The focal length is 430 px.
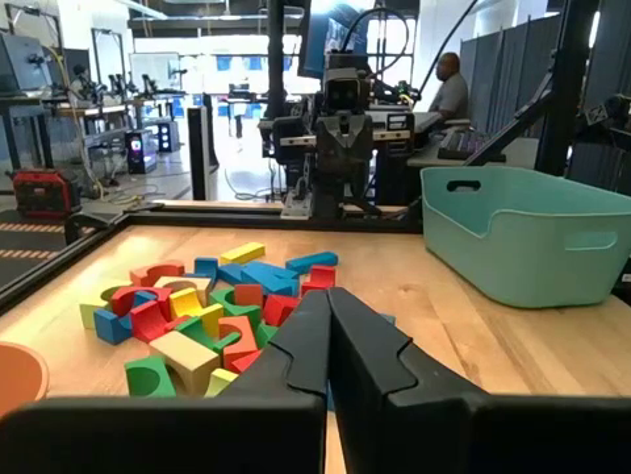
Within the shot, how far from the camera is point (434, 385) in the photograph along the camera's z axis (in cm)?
6.1

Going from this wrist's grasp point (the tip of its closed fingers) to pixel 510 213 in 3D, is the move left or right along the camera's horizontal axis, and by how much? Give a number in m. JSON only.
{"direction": "right", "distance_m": 0.203}

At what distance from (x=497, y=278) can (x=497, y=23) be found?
4803 millimetres

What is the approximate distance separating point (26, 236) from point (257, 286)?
3.510 meters

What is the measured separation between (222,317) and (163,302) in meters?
0.068

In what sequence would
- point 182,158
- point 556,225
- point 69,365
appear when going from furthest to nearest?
point 182,158 → point 556,225 → point 69,365

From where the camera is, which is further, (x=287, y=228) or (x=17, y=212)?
(x=17, y=212)

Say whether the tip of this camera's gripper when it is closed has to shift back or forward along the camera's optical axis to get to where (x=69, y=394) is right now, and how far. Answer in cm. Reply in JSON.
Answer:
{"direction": "forward", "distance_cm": 22.9}

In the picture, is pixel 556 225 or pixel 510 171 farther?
pixel 510 171

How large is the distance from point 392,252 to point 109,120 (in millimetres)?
5051

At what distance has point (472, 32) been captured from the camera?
4802 millimetres

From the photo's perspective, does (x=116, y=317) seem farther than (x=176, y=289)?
No

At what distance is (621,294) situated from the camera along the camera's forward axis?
2.084 ft

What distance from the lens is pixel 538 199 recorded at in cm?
65.7

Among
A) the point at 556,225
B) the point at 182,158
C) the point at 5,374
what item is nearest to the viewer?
the point at 5,374

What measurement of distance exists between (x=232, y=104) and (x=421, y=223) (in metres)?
4.489

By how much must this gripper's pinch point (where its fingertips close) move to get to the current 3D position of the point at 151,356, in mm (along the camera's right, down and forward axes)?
(-148, 86, 259)

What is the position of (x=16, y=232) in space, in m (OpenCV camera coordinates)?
(-2.431, -0.038, 3.272)

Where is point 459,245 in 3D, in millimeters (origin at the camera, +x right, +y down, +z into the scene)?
(187, 11, 572)

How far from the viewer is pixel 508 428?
3.6 cm

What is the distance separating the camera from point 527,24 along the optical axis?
3.871 meters

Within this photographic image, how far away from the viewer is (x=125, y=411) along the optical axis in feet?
0.113

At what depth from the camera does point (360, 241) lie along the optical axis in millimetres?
715

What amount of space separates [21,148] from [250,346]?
510.6cm

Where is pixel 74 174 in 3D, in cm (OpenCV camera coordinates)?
(-237.9, -61.6, 402.5)

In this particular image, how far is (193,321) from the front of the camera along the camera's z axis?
40.2cm

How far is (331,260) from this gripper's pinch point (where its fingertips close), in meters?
0.498
